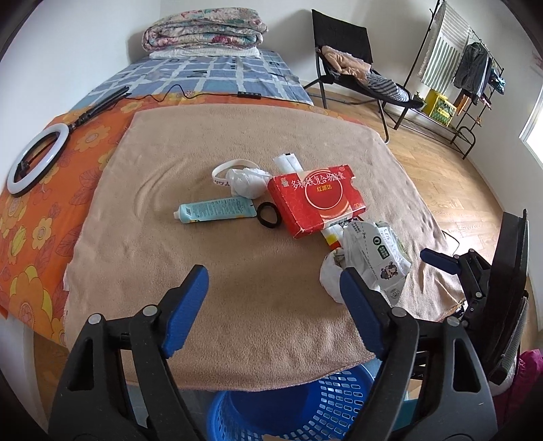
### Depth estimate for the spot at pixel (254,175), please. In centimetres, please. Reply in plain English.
Somewhere near 26 centimetres.

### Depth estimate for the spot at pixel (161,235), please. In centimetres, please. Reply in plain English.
Somewhere near 23 centimetres.

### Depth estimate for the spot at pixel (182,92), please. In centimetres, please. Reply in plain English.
Somewhere near 48 centimetres.

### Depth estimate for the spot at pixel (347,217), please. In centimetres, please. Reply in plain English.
Somewhere near 26 centimetres.

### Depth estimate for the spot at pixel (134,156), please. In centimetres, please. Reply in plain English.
Somewhere near 30 centimetres.

